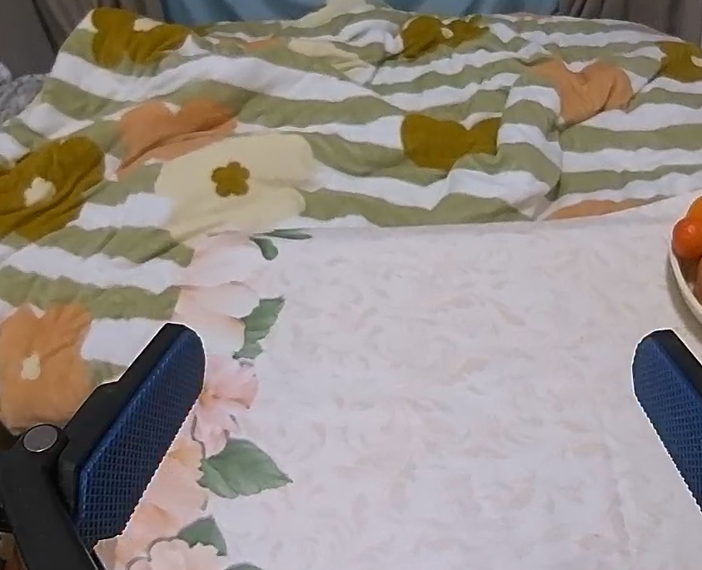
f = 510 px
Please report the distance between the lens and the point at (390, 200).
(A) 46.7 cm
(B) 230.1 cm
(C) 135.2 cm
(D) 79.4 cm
D
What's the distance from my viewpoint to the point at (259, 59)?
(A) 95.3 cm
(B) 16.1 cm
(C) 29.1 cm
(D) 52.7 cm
A
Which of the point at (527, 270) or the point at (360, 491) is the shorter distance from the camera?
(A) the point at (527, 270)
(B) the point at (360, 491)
B
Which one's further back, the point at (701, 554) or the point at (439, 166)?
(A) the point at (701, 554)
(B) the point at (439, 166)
B
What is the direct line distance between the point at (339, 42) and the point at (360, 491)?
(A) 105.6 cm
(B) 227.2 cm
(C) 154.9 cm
A
